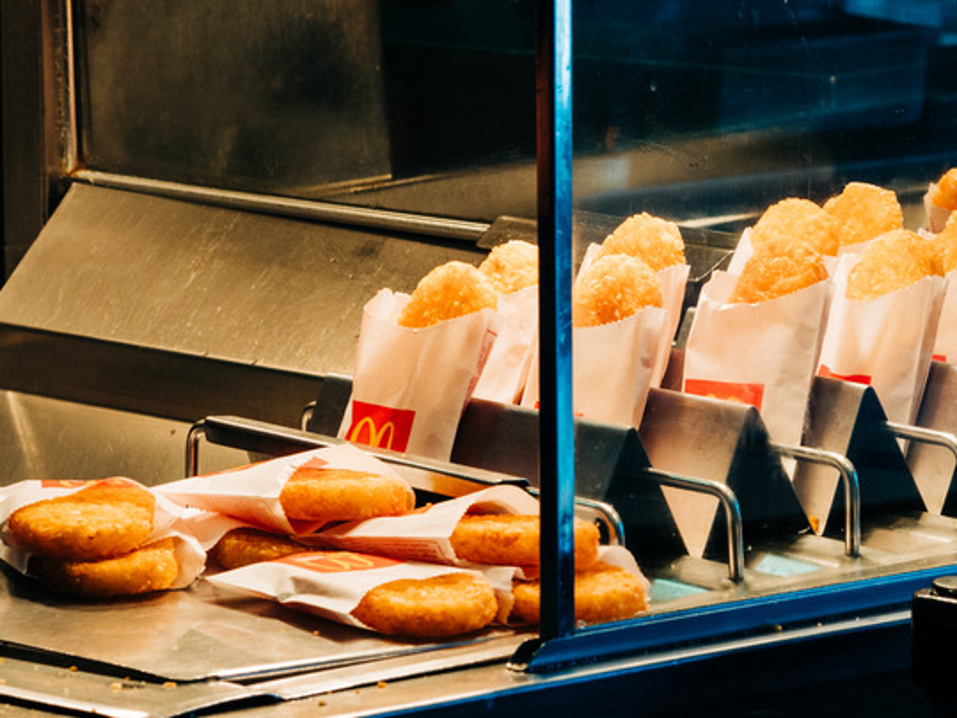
Along the camera's viewing axis, the golden brown hash brown at <110, 573> is 120 cm out.
In camera coordinates, the point at <592, 560> has a depth of 114 cm.
The distance between the camera and the metal divider at <306, 441> comes out to 133 cm.
Measured from the camera, the paper wrapper at <348, 580> is 117 cm away.
Seen from the camera, the point at <471, 98> lies at a depth of 181 cm.
As far as I can tell, the point at <446, 31> is 182 cm from the camera.
As the crow flies, the paper wrapper at <348, 580> to the metal divider at <306, 441> is 18 cm.
